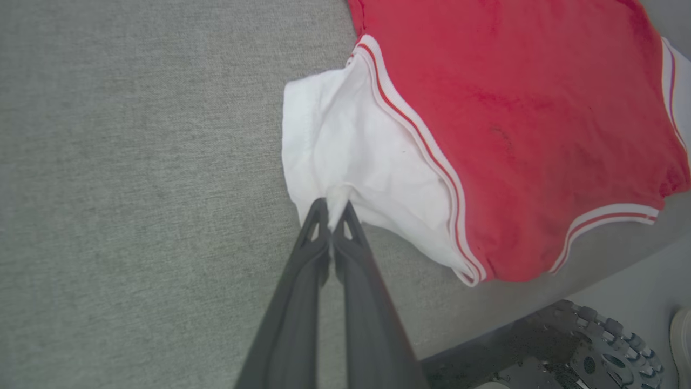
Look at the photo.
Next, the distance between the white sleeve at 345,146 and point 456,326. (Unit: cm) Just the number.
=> 13.0
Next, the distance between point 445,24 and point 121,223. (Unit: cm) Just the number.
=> 24.2
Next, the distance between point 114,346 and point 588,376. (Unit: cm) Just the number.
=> 46.6
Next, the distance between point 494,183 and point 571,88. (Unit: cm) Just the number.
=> 12.3
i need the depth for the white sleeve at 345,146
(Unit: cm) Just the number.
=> 14.6
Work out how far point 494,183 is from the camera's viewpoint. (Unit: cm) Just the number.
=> 17.0
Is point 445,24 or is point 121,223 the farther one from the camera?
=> point 445,24
